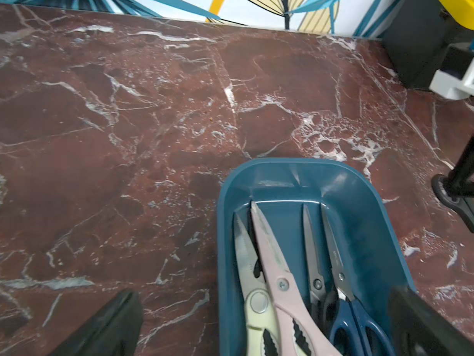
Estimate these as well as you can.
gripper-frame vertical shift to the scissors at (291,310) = down: 125 millimetres
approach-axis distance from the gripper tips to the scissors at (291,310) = 77 millimetres
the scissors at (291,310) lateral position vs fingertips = right: 23 millimetres
